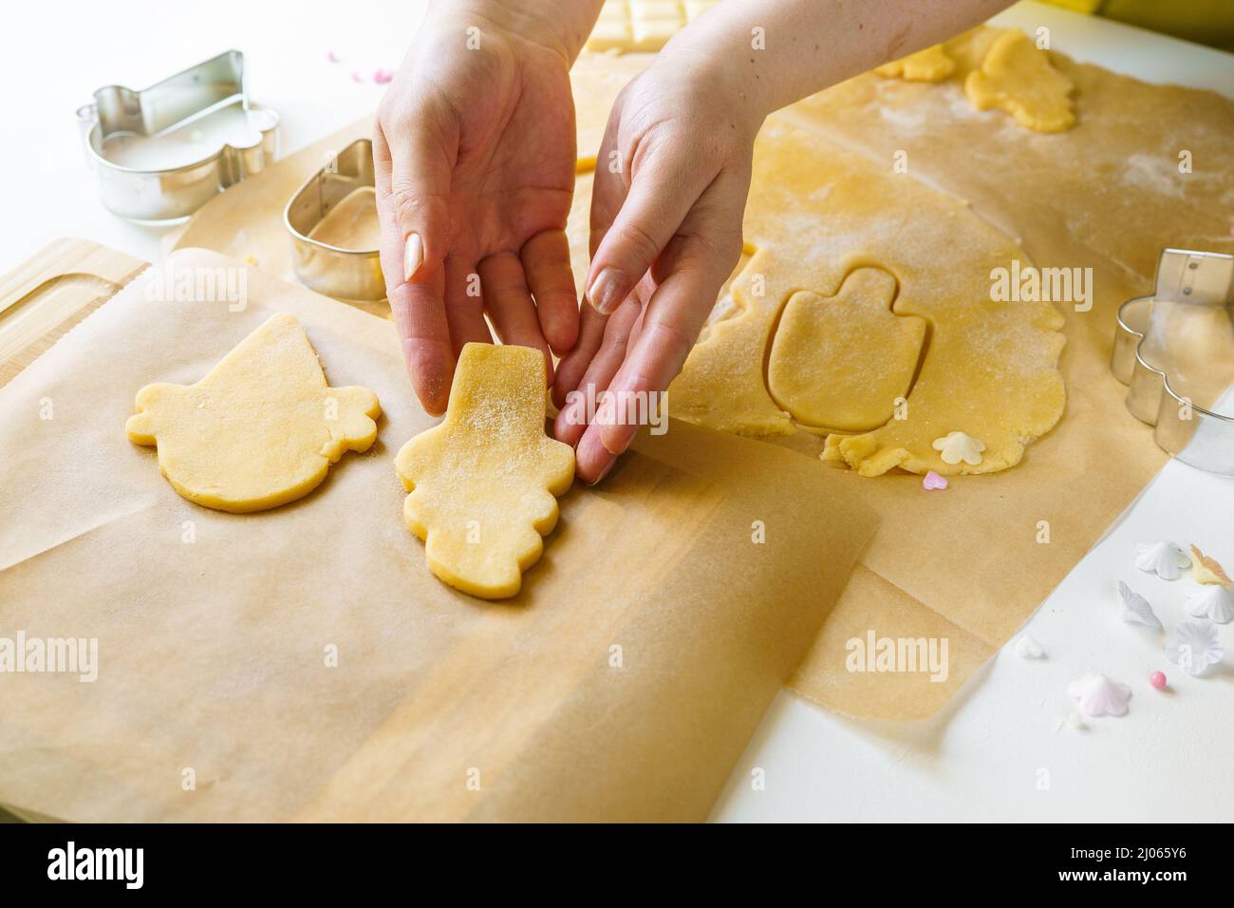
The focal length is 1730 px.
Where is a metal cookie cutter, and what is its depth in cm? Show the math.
Location: (176, 140)
Endpoints: (97, 169), (271, 110)
Size in pixels = sqrt((271 - 97)^2 + (169 - 110)^2) = 184 px
Real size: about 9.0 cm
Distance from the camera = focal length * real size / size in pixels = 1730 * 9.0 / 184 = 84.6 cm
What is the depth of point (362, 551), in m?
0.65
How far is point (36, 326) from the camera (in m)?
0.74
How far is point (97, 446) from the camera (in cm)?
67.6
